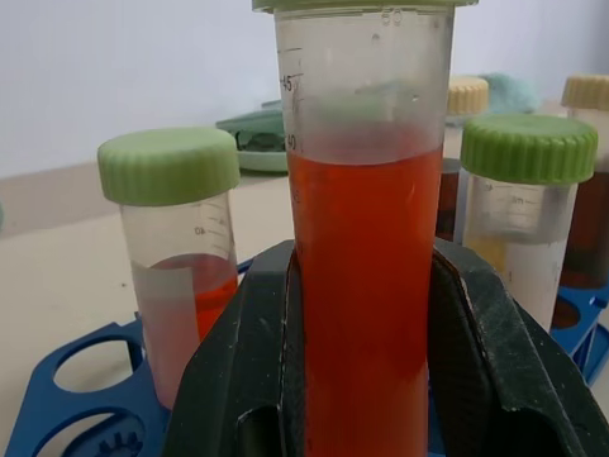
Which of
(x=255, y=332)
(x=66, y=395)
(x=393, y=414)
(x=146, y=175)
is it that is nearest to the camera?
(x=255, y=332)

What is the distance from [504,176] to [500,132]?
0.037ft

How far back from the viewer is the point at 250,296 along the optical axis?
0.078m

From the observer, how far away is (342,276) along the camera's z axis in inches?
3.20

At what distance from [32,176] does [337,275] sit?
0.559 metres

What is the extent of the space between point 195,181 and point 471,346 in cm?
7.8

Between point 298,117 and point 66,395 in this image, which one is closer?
point 298,117

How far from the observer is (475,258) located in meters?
0.084

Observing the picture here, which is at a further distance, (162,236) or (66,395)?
(66,395)

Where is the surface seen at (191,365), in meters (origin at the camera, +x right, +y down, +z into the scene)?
(-0.015, 0.018, 0.067)

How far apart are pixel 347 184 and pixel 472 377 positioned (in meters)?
0.032

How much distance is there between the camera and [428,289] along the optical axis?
87 mm

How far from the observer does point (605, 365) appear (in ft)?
0.697

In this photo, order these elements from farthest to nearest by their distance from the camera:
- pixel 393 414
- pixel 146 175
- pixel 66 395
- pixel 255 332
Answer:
pixel 66 395 → pixel 146 175 → pixel 393 414 → pixel 255 332

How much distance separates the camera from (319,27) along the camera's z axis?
2.73 inches

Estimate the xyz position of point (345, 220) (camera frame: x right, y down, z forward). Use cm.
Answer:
(0.6, -0.1, 7.8)

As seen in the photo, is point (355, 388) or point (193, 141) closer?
point (355, 388)

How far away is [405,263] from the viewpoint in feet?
0.263

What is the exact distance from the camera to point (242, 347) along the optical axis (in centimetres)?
6.7

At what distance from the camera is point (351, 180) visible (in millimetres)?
75

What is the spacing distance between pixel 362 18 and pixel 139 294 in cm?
9.9

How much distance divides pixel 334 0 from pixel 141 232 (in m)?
0.081

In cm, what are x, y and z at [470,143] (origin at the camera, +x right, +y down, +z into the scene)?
(4.4, -2.2, 13.0)
